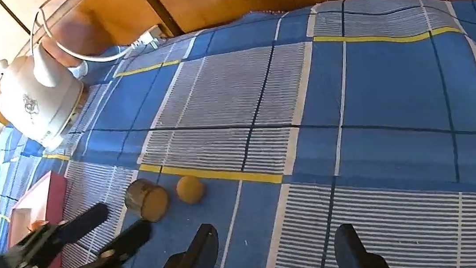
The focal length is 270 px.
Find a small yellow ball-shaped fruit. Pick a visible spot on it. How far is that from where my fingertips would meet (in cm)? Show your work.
Where the fingertips would meet: at (277, 231), depth ~ 12.9 cm
Small yellow ball-shaped fruit: at (189, 188), depth ~ 22.0 cm
Ahead = object depth - fingertip depth = 22.0 - 12.9 = 9.1 cm
Right of the fingertips ~ -7.4 cm
Down from the fingertips ~ -1.0 cm
Distance = sqrt(ahead**2 + right**2 + down**2) = sqrt(9.1**2 + (-7.4)**2 + (-1.0)**2) = 11.8 cm
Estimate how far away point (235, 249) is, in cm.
19.9
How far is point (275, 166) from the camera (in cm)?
22.0
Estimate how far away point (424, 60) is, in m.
0.215
